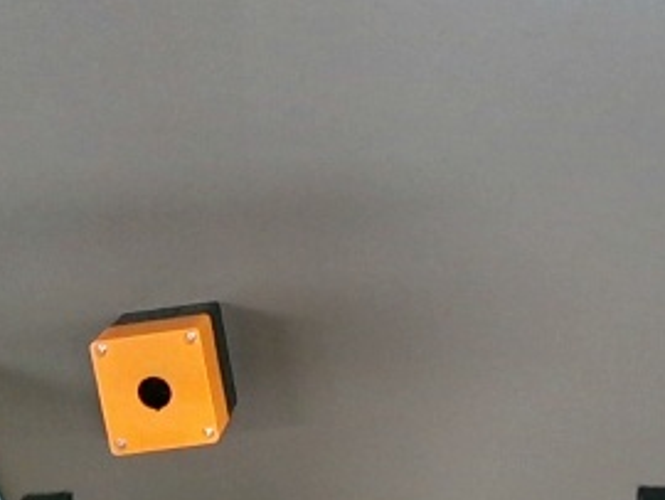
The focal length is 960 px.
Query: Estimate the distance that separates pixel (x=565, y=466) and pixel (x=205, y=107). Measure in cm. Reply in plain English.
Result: I get 35.9 centimeters.
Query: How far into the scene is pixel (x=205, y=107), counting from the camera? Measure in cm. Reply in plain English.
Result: 65.4 centimeters or so.
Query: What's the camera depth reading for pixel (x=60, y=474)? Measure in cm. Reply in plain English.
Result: I'd estimate 72.7 centimeters.
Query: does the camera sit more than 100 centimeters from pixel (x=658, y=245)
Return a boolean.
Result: False
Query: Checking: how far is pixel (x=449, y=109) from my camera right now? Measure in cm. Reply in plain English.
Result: Somewhere near 63.7 centimeters.
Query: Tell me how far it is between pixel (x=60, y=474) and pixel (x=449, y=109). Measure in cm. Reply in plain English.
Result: Close to 38.5 centimeters.
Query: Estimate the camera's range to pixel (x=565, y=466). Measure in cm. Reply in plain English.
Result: Roughly 68.8 centimeters.
